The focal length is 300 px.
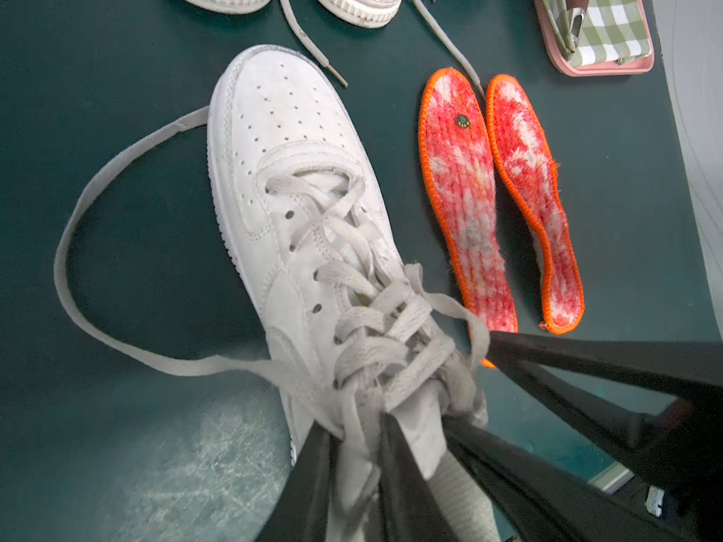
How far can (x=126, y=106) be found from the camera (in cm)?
15.9

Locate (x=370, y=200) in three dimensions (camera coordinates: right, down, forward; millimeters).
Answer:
(5, -34, 156)

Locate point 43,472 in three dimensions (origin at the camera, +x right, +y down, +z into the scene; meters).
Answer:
(-0.143, 0.085, 0.135)

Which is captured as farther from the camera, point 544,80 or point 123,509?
point 544,80

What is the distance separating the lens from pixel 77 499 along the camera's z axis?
5.50 inches

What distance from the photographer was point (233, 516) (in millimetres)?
166

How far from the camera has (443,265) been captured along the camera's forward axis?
0.791 feet

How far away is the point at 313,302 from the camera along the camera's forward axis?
11.5cm

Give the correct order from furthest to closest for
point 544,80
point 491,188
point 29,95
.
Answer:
point 544,80, point 491,188, point 29,95

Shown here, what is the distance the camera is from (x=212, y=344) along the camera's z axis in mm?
168

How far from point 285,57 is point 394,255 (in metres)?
0.128

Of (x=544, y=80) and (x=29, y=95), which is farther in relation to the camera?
(x=544, y=80)

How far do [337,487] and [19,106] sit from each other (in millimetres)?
212

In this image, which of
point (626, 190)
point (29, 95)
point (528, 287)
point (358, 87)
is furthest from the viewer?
point (626, 190)

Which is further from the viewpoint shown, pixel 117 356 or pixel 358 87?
pixel 358 87

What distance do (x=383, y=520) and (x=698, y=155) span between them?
667 mm

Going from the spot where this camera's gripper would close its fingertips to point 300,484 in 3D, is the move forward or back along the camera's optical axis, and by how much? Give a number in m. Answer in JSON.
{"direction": "back", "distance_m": 0.027}

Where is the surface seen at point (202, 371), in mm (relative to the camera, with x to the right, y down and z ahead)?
(-87, 51, 165)

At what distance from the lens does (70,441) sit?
140 mm

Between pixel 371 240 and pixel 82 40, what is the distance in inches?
7.12

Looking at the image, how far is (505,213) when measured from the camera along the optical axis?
0.276 metres

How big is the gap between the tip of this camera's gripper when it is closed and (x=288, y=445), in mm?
106

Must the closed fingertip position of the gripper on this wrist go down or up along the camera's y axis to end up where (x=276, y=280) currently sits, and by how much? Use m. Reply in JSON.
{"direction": "up", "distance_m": 0.045}

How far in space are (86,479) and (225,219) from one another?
0.131 meters

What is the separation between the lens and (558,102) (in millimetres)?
326

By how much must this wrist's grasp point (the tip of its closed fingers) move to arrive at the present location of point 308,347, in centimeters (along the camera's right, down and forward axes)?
(-1.8, -2.3, 1.3)

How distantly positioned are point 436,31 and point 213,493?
0.348m
